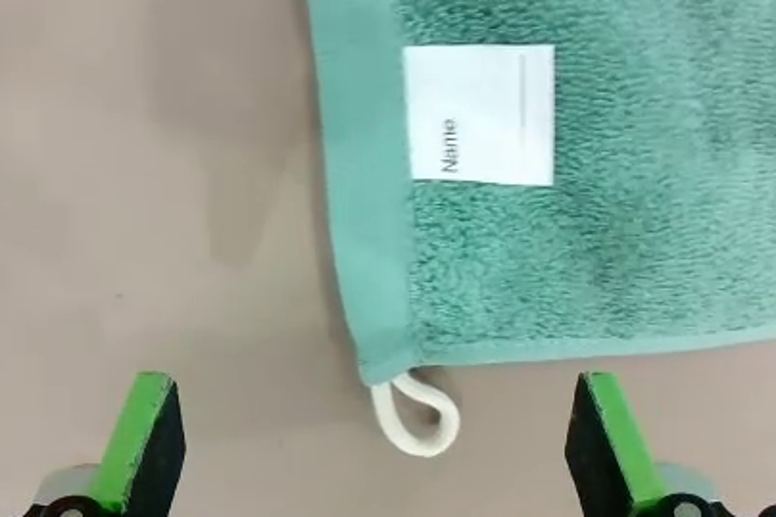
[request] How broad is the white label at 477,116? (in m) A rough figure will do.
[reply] Best guess: 0.03 metres.
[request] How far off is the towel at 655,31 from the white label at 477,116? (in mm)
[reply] Around 46 millimetres, point to point.
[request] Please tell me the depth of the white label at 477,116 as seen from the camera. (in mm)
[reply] Around 150 millimetres.
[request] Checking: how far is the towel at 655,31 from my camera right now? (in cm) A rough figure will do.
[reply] 14 centimetres from the camera.
